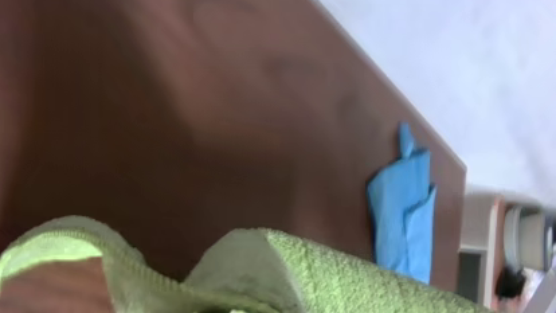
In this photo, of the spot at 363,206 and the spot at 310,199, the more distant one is the spot at 363,206.
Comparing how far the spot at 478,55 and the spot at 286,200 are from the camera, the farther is the spot at 478,55.
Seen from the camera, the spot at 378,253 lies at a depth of 0.60 m.
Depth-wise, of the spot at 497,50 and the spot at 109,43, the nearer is the spot at 109,43.
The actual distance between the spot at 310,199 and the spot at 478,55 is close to 0.32 m.
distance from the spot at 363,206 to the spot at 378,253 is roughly 0.08 m
